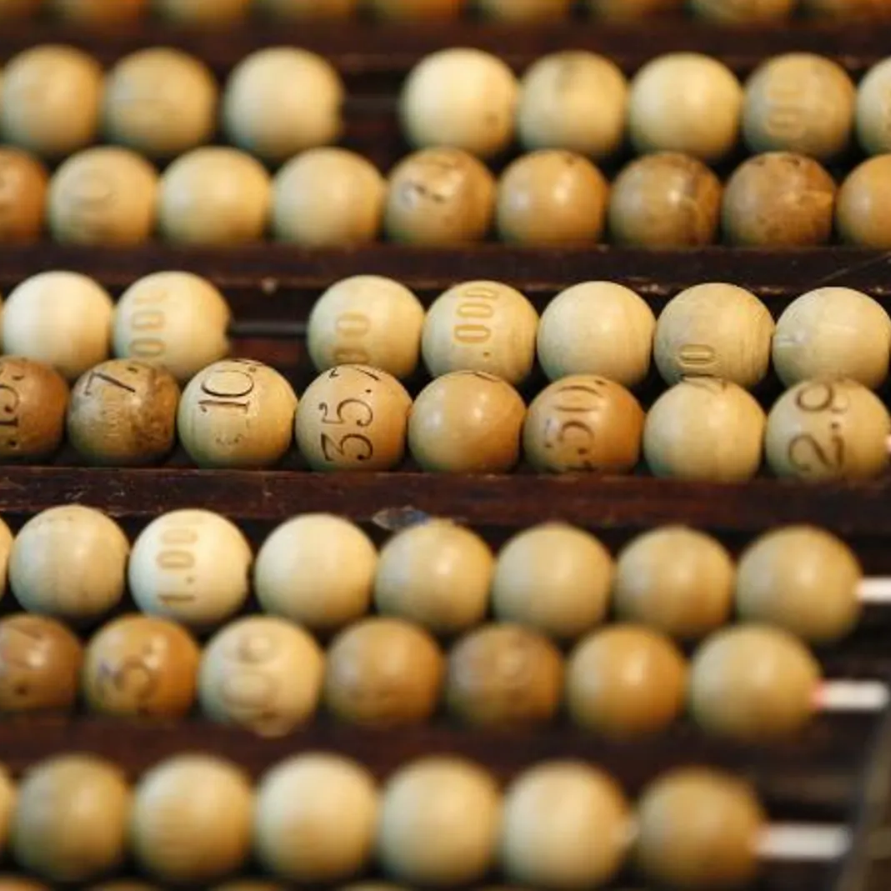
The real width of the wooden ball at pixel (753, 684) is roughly nineteen millimetres.
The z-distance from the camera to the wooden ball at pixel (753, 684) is five hundred twenty-eight millimetres.
